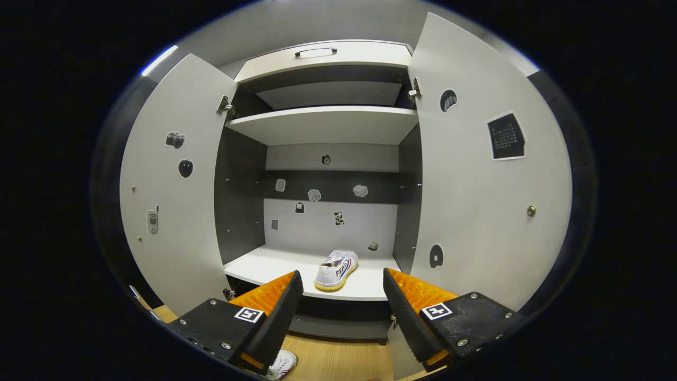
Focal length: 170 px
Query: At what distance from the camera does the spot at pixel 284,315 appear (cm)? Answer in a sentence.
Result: Looking through the camera, the spot at pixel 284,315 is about 8.5 cm away.
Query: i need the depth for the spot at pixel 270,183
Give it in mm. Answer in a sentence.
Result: From where the picture was taken, the spot at pixel 270,183 is about 641 mm away.
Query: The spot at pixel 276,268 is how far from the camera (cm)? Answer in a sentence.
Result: The z-distance from the camera to the spot at pixel 276,268 is 45.0 cm.
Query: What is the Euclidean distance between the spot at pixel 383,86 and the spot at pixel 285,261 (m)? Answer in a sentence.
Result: The direct distance between the spot at pixel 383,86 and the spot at pixel 285,261 works out to 0.737 m.
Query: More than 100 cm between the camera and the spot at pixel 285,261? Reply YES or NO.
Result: NO
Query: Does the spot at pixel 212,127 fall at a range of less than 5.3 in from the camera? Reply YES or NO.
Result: NO
